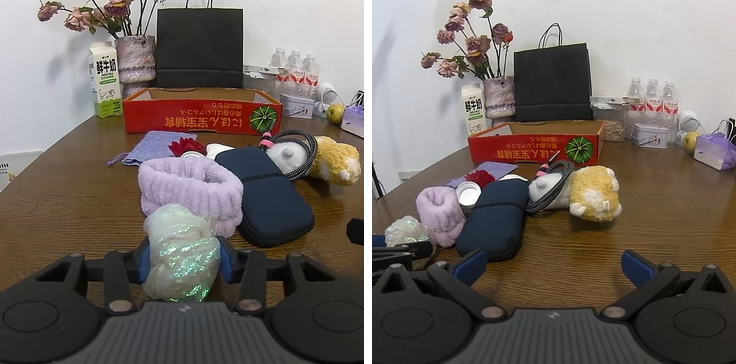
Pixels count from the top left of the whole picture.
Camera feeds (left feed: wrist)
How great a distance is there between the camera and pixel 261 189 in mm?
208

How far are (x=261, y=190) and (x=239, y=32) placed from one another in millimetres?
540

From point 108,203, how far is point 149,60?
515 mm

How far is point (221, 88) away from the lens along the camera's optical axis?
0.599m

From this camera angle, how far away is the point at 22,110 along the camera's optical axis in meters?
0.759

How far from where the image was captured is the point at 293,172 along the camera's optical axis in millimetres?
240

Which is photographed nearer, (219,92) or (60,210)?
(60,210)

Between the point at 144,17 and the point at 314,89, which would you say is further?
the point at 314,89

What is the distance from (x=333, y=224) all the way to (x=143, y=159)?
265mm

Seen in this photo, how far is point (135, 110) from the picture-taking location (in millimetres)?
429

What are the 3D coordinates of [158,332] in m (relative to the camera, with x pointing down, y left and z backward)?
(0.039, 0.006, -0.047)

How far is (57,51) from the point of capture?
2.115 feet

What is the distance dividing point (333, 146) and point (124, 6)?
1.876 feet

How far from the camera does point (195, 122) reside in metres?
0.436

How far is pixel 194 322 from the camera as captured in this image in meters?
0.051

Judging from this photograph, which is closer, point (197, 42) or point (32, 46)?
point (197, 42)

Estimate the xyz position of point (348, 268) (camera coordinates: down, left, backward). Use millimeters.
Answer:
(78, -151, -146)
